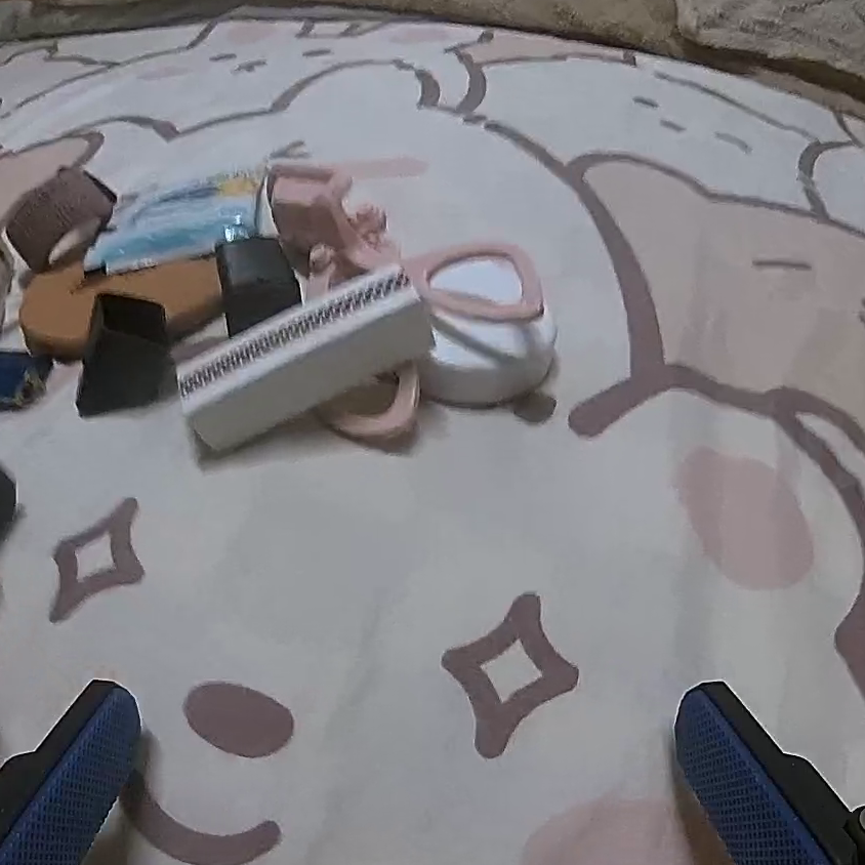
Length of the white comb box (longest side)?
(a) 3.7 centimetres
(b) 2.2 centimetres
(c) 11.0 centimetres
(d) 6.4 centimetres
(d)

How far is the white comb box from me, looking through this camera?
(a) 7.0 centimetres
(b) 14.7 centimetres
(c) 3.4 centimetres
(d) 30.5 centimetres
(b)

